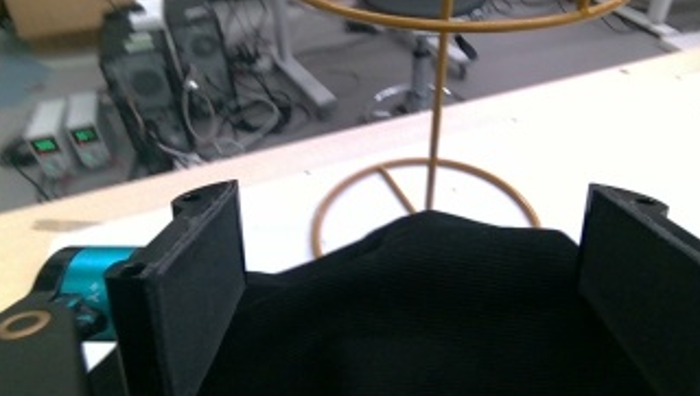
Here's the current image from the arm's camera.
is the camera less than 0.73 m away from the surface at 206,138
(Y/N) N
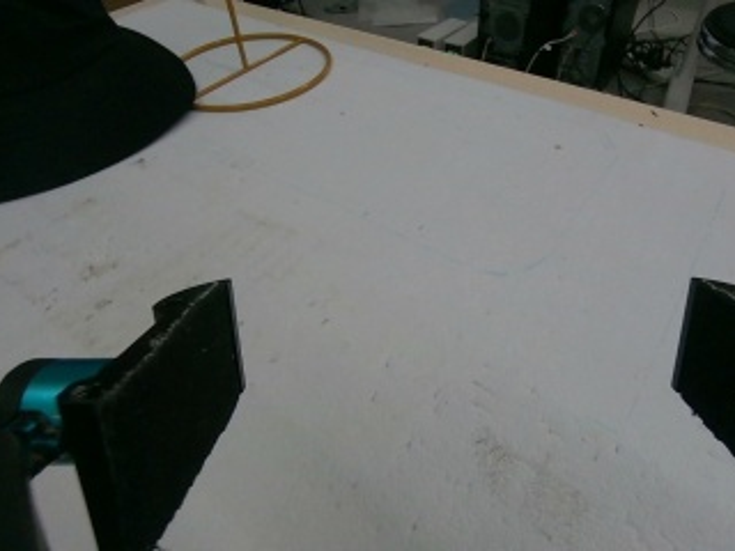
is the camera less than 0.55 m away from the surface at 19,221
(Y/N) Y
